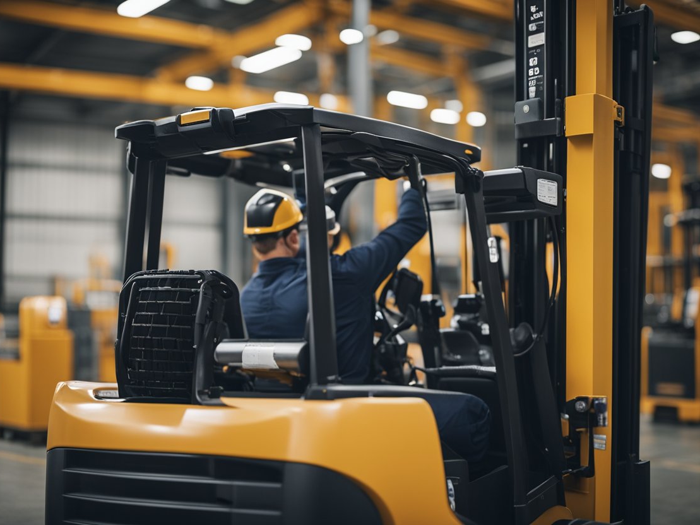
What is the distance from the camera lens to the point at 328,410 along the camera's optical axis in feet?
7.86

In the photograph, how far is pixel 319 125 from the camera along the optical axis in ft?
8.56

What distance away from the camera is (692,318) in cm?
1002

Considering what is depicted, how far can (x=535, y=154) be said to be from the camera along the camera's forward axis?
3.68 m

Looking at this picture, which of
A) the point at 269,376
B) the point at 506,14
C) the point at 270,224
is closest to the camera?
the point at 269,376

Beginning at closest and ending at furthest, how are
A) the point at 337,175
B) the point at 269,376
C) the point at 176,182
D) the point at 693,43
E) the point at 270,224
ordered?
the point at 269,376 → the point at 270,224 → the point at 337,175 → the point at 693,43 → the point at 176,182

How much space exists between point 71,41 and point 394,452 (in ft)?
50.9

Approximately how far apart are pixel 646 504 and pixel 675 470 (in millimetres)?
3962

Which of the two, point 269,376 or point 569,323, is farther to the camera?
point 569,323

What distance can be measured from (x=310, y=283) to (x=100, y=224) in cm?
1849

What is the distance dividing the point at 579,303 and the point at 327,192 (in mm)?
1390

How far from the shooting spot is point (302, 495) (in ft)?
7.74

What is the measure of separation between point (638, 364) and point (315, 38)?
1001 centimetres

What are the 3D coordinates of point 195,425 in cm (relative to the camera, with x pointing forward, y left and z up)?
(254, 49, -51)

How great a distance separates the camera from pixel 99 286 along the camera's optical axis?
14.5 meters

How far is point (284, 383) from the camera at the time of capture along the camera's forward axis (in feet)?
9.72

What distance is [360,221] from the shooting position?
11.0 meters

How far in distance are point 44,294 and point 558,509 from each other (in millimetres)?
17528

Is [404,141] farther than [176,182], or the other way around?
[176,182]

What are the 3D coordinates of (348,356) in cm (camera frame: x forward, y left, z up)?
(305, 0, -36)

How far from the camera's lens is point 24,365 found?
356 inches

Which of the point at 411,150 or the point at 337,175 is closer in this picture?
the point at 411,150

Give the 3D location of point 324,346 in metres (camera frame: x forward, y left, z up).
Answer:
(2.46, 0.08, -0.25)
